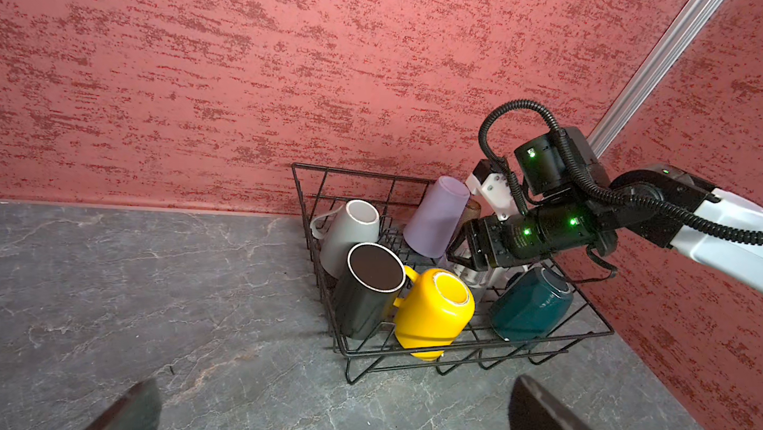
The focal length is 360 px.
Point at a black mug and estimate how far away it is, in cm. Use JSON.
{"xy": [370, 284], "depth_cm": 43.7}
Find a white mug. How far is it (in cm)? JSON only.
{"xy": [356, 220], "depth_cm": 51.4}
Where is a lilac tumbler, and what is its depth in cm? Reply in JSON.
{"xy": [430, 229], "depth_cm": 65.0}
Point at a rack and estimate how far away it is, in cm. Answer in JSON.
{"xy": [395, 194], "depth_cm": 75.3}
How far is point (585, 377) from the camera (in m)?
0.60
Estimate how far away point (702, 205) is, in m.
0.32
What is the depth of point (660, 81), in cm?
73.7
